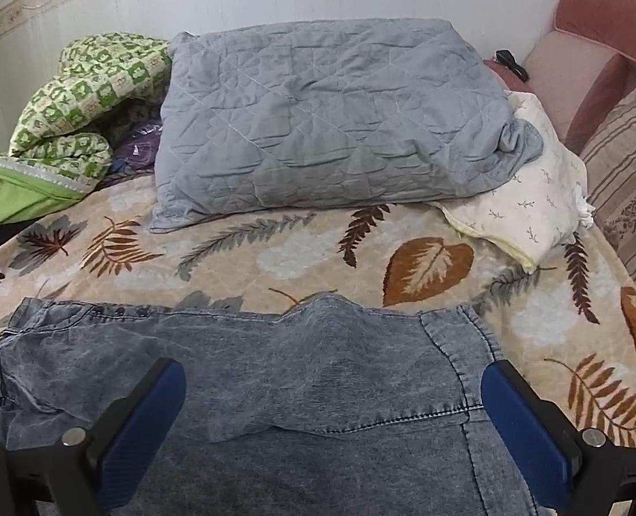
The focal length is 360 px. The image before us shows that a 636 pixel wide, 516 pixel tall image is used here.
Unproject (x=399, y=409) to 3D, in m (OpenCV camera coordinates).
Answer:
(0.070, 0.131, 0.284)

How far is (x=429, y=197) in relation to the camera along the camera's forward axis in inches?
22.27

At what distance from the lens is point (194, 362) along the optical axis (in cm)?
35.5

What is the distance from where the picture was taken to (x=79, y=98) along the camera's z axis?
521 millimetres

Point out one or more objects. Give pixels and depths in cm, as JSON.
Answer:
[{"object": "grey acid-wash denim pants", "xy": [265, 427], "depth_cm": 28.3}, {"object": "leaf-print bedspread", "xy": [429, 265], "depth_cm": 48.4}, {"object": "cream cloth", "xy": [526, 207], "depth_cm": 46.7}, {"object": "grey quilted pillow", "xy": [324, 119], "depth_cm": 51.5}]

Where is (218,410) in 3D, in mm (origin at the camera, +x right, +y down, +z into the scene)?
(-93, 142, 302)

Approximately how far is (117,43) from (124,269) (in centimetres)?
58.6

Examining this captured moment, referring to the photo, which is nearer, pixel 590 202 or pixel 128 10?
pixel 590 202

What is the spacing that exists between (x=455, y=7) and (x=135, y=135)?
86.3cm

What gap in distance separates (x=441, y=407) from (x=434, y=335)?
96 mm

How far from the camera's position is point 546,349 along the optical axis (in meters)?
0.35

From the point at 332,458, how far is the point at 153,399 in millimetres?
232

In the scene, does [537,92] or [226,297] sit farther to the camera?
[537,92]

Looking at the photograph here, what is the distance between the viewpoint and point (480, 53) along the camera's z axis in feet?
2.64

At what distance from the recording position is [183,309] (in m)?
0.41

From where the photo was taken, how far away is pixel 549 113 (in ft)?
2.30

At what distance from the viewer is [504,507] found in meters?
0.22

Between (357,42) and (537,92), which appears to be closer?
(357,42)
